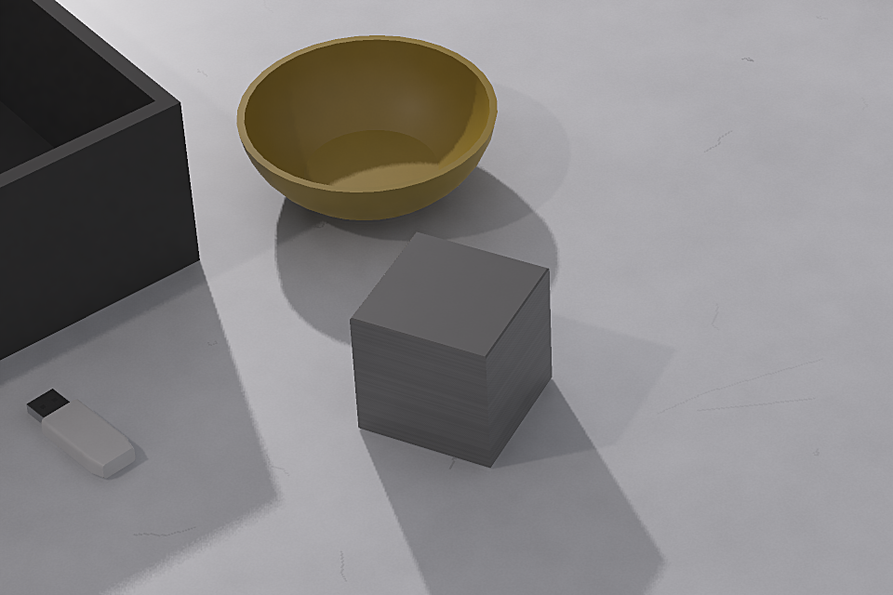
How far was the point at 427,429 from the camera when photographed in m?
1.060

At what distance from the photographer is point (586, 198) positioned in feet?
3.844

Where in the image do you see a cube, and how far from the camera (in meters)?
(452, 349), 1.029 meters

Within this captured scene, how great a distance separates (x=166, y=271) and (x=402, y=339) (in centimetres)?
14.2

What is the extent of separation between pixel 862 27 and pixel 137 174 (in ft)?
1.069

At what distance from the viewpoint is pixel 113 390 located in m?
1.097

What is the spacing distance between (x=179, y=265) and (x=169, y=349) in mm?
46

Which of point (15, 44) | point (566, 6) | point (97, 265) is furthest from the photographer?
point (566, 6)

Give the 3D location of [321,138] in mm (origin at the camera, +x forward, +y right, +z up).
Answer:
(1199, -50, 63)

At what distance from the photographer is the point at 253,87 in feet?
3.870

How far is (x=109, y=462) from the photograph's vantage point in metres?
1.058

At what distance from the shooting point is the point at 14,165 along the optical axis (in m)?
1.198

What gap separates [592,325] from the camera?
1114mm

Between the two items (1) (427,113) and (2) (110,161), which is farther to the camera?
(1) (427,113)

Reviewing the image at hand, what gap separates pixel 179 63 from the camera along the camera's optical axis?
4.103 ft

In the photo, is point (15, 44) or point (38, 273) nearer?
point (38, 273)

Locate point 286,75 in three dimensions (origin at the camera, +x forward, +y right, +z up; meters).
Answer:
(1.194, -0.063, 0.088)

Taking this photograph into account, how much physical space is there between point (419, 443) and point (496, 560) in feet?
0.205
